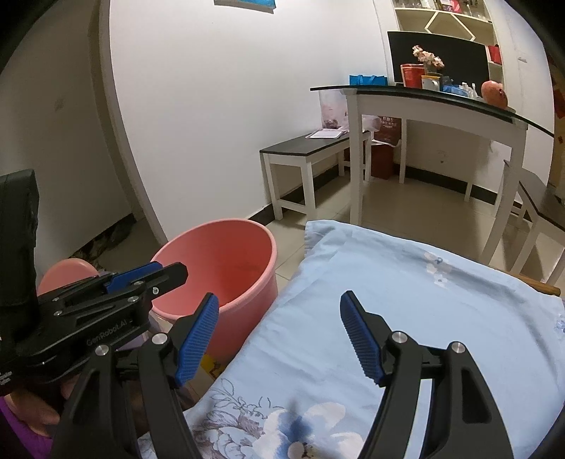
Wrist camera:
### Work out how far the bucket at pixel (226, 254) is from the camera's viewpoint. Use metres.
0.437 m

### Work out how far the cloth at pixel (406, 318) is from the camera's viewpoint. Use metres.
0.222 m

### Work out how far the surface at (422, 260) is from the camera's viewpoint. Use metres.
0.275 m

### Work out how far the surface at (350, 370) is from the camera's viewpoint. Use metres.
0.189 m

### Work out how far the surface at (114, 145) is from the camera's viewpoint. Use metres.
1.306 m

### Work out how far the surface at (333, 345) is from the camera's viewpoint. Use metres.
0.216 m

